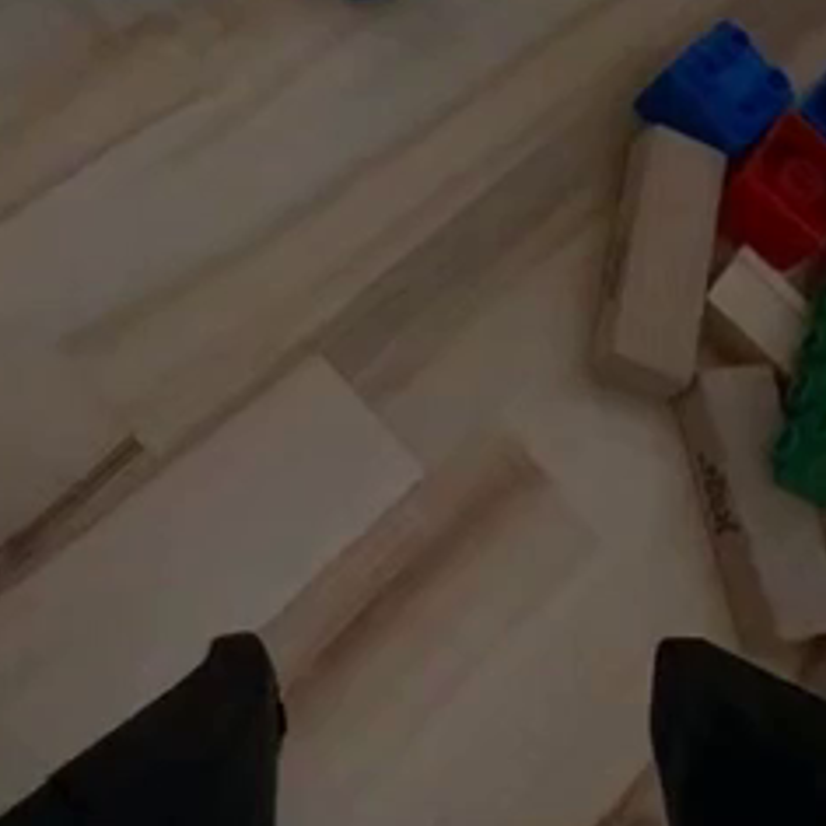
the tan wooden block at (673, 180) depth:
12.6 inches
